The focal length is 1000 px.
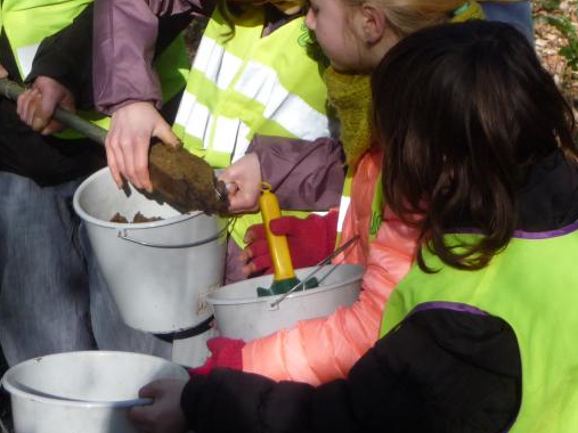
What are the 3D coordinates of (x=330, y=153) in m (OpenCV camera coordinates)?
(0.12, -0.19, 2.94)

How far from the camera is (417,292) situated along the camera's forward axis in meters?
2.12

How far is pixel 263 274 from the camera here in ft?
9.74

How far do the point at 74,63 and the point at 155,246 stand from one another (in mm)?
752

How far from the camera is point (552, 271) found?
6.94 feet

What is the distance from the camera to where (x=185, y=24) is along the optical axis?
11.1 ft

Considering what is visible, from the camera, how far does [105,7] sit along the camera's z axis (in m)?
3.06

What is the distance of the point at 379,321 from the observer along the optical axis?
232 centimetres

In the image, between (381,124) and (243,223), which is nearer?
(381,124)

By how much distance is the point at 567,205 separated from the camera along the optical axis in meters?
2.19

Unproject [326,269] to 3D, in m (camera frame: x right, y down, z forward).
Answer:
(0.10, 0.14, 2.74)

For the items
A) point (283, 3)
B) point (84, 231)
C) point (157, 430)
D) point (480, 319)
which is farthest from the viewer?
point (84, 231)

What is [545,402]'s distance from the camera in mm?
2140

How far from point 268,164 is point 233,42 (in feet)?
1.36

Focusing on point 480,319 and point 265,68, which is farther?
point 265,68

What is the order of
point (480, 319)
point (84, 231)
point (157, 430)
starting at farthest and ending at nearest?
point (84, 231)
point (157, 430)
point (480, 319)

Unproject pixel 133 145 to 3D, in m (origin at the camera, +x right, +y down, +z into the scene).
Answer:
(-0.45, -0.21, 2.87)

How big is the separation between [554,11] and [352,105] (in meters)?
5.30

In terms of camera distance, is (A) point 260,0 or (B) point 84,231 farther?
(B) point 84,231

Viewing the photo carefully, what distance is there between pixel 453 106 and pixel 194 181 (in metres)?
0.94

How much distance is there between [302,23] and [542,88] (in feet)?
3.13

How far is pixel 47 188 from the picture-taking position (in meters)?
3.54

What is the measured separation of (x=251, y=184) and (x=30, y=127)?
3.02 feet
